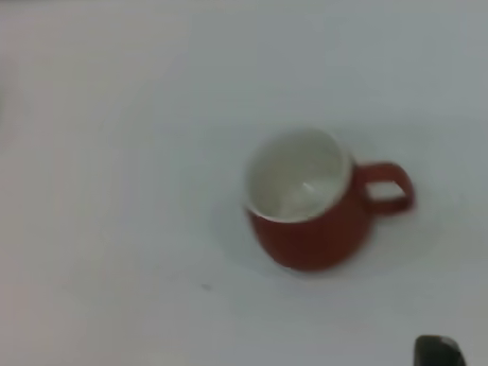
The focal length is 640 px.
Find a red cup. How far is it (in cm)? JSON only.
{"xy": [290, 225], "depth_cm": 40.8}
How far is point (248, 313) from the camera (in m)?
0.480
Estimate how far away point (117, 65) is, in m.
0.628
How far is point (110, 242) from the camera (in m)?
0.534
